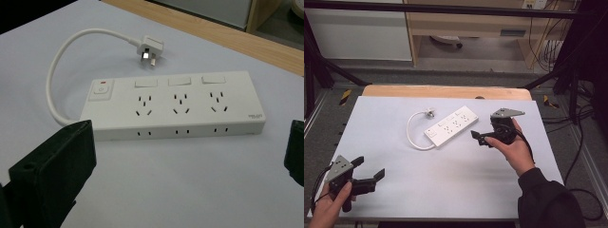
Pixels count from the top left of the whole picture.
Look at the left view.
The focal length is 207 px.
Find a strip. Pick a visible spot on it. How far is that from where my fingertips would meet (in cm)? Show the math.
Where the fingertips would meet: at (186, 125), depth ≈ 11.2 cm
Strip: at (174, 107), depth ≈ 24.3 cm
Forward = object depth - fingertip depth = 24.3 - 11.2 = 13.1 cm
Right of the fingertips ≈ -0.4 cm
Down from the fingertips ≈ -1.4 cm
Total distance = sqrt(forward^2 + right^2 + down^2) = sqrt(13.1^2 + (-0.4)^2 + (-1.4)^2) = 13.2 cm
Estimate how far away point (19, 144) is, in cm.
25.4
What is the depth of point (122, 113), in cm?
24.3
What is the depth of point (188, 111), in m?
0.238
